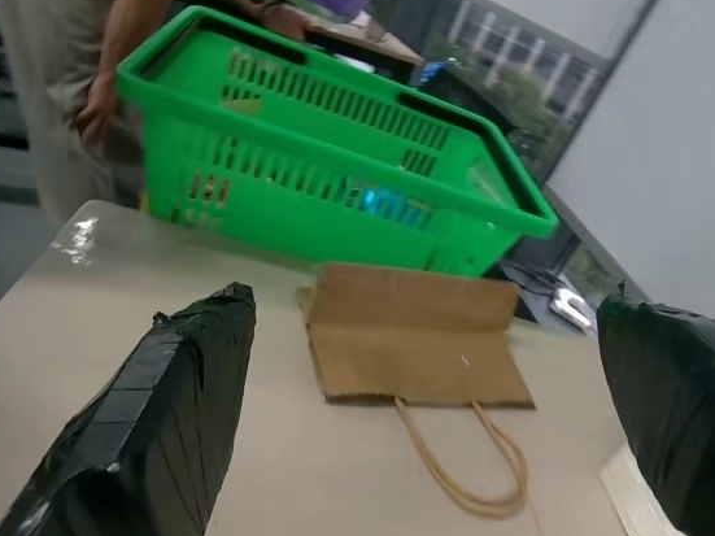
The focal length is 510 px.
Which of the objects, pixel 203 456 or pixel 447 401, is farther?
pixel 447 401

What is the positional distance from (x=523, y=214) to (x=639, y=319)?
1.230ft

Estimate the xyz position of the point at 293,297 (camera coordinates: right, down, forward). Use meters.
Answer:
(-0.050, 0.024, 0.406)

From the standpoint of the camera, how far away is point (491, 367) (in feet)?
1.318

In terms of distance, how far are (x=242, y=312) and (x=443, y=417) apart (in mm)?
277

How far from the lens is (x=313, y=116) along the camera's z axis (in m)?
0.656

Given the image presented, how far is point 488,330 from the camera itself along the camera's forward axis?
442mm

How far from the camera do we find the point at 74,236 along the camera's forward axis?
0.382 meters

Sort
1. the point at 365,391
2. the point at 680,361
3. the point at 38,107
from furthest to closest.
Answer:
the point at 38,107 > the point at 365,391 > the point at 680,361

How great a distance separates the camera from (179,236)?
0.426 metres

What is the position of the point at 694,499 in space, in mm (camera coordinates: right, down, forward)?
(48, 33, 70)

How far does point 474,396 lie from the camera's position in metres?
0.368

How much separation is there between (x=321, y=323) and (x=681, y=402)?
1.032ft

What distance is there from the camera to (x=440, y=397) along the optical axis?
35.6 cm

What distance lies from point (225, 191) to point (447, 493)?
283 millimetres

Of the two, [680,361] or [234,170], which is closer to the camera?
[680,361]

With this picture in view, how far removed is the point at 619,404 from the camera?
92 millimetres

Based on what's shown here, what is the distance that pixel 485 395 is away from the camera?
373mm

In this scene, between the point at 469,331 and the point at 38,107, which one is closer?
the point at 469,331

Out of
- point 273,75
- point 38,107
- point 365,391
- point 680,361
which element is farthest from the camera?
point 38,107

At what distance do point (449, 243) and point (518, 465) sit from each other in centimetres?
20.4

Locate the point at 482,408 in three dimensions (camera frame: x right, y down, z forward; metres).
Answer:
(0.090, 0.101, 0.366)

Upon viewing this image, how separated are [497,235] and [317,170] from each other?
0.170 m
